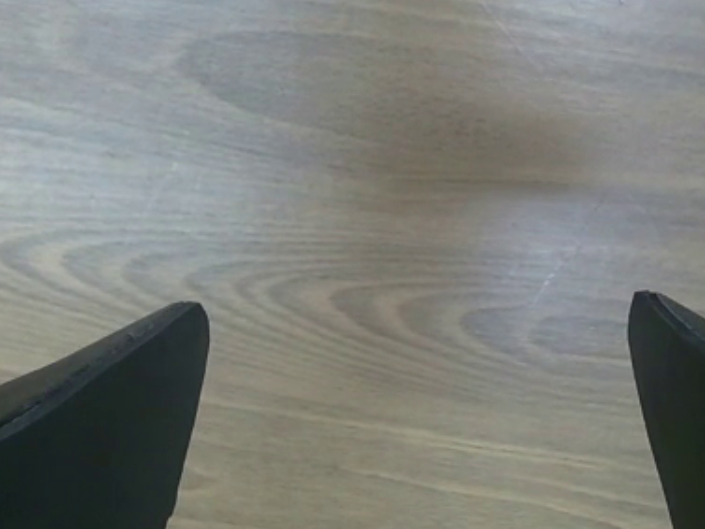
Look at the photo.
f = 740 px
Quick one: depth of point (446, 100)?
~21.2 centimetres.
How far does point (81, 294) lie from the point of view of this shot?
~25.1 centimetres.
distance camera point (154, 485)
~12.9 centimetres.
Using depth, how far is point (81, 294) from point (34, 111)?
~6.0 centimetres.
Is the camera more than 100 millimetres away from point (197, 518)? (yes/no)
Yes.
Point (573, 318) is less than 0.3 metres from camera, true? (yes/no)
Yes.
